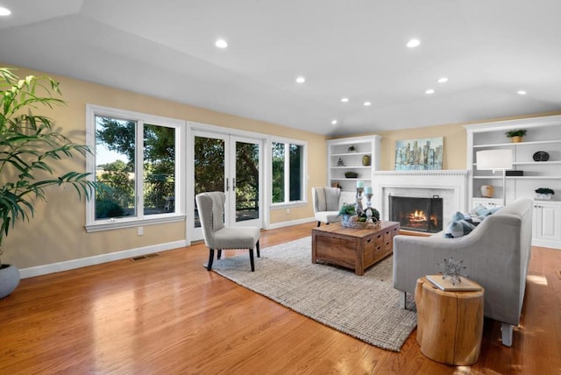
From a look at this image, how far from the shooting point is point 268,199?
618 centimetres

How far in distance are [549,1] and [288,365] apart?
315 centimetres

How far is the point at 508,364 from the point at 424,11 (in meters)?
2.80

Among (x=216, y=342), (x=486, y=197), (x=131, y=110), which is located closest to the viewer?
(x=216, y=342)

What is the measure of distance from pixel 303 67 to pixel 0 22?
316cm

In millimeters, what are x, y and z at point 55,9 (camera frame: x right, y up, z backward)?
(-1980, 1571, -2445)

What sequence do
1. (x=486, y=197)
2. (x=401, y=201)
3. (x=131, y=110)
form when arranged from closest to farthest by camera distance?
(x=131, y=110) < (x=486, y=197) < (x=401, y=201)

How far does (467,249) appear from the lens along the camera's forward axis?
2.03 m

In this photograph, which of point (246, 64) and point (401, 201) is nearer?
point (246, 64)

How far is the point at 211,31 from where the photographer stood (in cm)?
287

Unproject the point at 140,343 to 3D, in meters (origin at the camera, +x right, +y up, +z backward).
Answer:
(-0.99, -1.10, -1.96)

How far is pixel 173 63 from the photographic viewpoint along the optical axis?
3686 millimetres

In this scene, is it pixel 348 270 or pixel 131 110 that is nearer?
pixel 348 270

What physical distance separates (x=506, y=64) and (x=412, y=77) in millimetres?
1116

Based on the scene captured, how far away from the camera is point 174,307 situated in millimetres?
2512

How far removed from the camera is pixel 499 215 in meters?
1.89

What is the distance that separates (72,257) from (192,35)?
10.2ft

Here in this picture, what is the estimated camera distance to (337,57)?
351cm

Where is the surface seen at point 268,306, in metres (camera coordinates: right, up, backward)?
(-0.11, -1.09, -2.54)

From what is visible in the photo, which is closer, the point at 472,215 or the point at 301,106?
the point at 472,215

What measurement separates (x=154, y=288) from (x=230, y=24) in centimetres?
281

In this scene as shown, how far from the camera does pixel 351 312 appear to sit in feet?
7.80

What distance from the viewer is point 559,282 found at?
3131 millimetres
